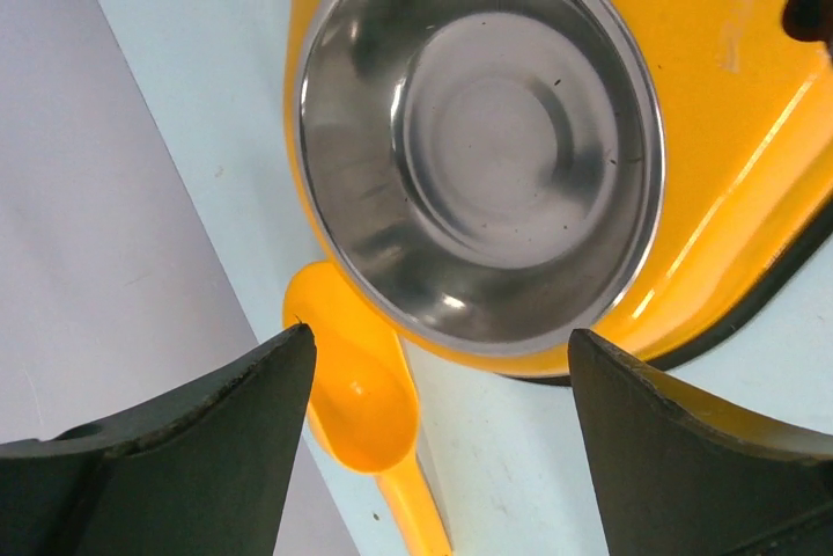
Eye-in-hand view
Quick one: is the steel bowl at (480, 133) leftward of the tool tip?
No.
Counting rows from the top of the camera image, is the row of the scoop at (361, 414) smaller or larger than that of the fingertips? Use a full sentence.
The row number is larger for the scoop at (361, 414).
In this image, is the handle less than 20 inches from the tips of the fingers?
Yes.
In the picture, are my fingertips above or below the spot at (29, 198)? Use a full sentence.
In the picture, the fingertips are below the spot at (29, 198).
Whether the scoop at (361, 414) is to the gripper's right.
No.
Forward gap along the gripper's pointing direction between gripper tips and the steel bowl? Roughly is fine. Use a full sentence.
Moving straight along its axis, the tool tip reaches the level of the steel bowl after 4 inches.
